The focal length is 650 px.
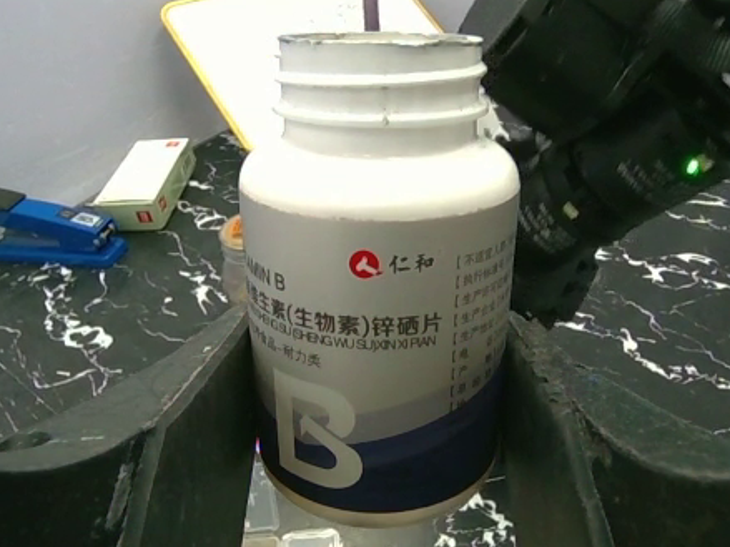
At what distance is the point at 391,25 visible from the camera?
2.469 ft

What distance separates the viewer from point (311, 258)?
102 mm

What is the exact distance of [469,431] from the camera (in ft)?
0.390

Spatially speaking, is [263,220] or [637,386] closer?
[263,220]

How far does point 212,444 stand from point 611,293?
413mm

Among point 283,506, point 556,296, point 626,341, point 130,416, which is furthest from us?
point 626,341

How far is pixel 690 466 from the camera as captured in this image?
6.3 centimetres

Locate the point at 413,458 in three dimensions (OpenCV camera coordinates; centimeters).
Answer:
(0.8, 3.2, 11.5)

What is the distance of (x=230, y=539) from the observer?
11.8 centimetres

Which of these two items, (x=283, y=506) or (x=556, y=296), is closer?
(x=556, y=296)

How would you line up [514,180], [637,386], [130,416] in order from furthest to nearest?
[637,386] → [514,180] → [130,416]

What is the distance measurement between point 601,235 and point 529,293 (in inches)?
1.73

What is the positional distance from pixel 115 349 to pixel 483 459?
396 mm

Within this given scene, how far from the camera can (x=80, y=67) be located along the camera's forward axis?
0.636 meters

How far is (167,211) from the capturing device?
595 millimetres

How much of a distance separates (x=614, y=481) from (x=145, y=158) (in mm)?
619

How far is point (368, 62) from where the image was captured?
9.5 cm

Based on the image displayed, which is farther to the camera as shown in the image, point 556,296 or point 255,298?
point 556,296

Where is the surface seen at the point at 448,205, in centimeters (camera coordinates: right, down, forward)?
(1.3, -1.0, 9.9)

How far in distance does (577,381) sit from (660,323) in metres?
0.379

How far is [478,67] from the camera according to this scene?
4.08 inches

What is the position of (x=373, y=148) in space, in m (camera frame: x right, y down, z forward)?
(0.001, -0.019, 0.100)

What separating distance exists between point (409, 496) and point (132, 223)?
20.39 inches
